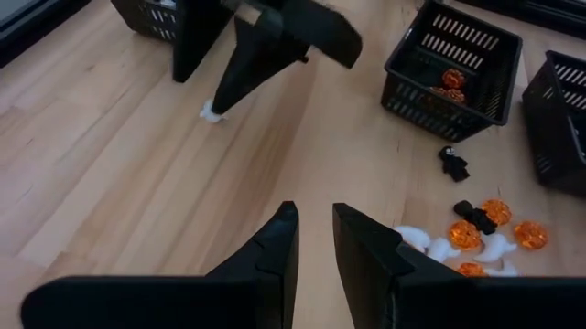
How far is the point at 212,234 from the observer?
0.220 metres

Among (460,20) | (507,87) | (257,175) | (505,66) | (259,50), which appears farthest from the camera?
(460,20)

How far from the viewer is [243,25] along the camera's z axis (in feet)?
0.596

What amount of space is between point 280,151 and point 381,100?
0.120 m

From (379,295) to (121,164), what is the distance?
23.7 cm

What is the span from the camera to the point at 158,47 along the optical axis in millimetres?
313

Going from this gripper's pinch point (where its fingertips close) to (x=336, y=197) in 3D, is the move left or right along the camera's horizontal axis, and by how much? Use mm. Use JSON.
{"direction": "right", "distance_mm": 25}

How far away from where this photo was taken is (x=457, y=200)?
265mm

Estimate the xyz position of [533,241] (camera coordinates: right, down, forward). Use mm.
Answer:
(201, 63, 248)

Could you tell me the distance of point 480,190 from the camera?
0.898 ft

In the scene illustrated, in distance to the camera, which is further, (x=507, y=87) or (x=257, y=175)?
(x=507, y=87)

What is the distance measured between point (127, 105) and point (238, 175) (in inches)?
4.94

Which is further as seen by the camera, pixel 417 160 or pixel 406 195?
pixel 417 160

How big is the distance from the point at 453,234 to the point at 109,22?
0.405 meters

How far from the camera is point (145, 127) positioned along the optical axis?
0.852 ft

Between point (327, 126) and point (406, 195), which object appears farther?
point (327, 126)

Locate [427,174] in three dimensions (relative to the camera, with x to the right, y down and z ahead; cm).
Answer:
(12.3, 0.6, 27.5)

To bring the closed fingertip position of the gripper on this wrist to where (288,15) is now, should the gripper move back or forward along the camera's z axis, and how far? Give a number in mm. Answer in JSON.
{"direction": "forward", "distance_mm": 48}

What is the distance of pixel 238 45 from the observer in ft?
0.634

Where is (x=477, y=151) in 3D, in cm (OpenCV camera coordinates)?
(18.5, -1.6, 29.9)

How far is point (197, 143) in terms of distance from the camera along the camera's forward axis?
0.849ft

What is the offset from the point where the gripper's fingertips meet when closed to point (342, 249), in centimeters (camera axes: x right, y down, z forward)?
(0.5, 0.7, -1.6)

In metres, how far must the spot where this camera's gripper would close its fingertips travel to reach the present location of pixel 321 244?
0.125

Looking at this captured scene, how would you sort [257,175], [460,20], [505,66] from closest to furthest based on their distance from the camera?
[257,175] < [505,66] < [460,20]

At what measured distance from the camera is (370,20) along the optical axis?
1.289 feet

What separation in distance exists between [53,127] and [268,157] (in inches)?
7.20

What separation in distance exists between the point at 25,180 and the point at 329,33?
0.245m
